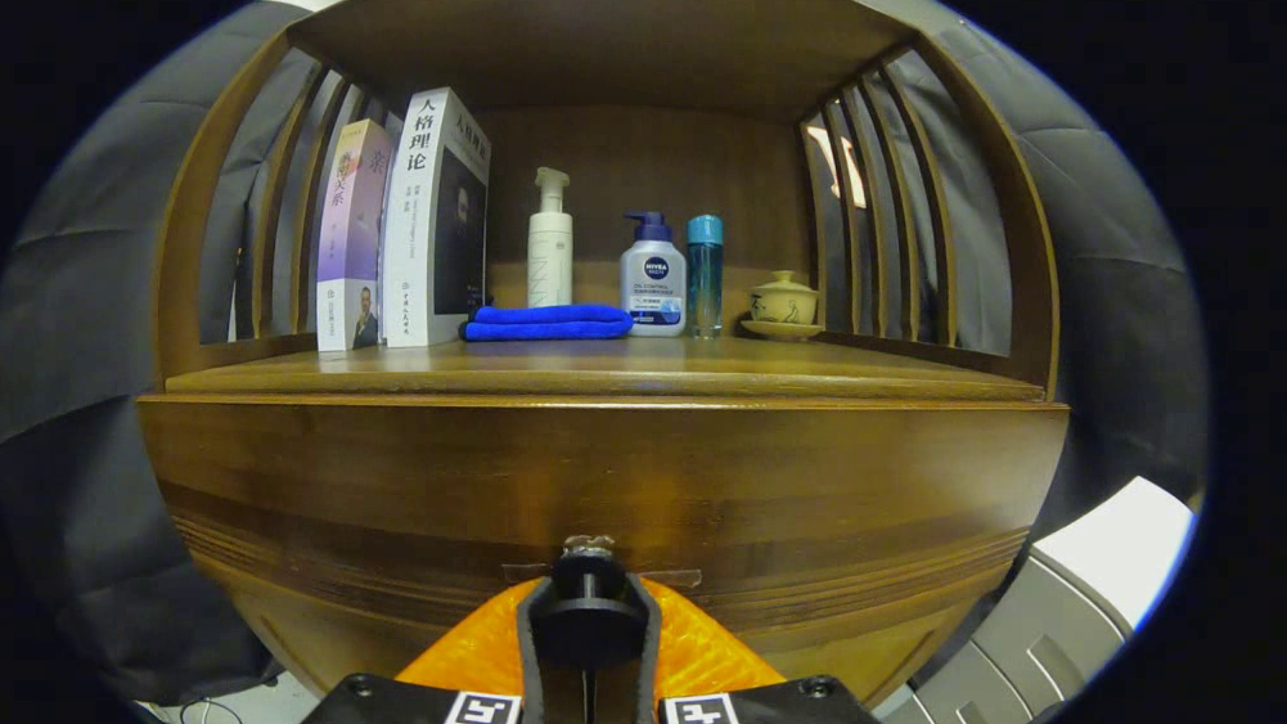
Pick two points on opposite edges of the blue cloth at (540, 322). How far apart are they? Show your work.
Actual size ≈ 13.4 cm
Edges: (464, 324), (631, 321)
Size in the image = √((631 - 464)² + (324 - 321)²) = 167 px
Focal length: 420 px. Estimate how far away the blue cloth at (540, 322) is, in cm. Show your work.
Distance = focal length × actual size / size in the image = 420 × 13.4 / 167 = 33.7 cm
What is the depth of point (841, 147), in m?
0.313
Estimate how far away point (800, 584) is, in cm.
16.3
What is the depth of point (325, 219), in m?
0.245
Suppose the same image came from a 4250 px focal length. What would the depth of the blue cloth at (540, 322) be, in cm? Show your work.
Distance = focal length × actual size / size in the image = 4250 × 13.4 / 167 = 341.0 cm
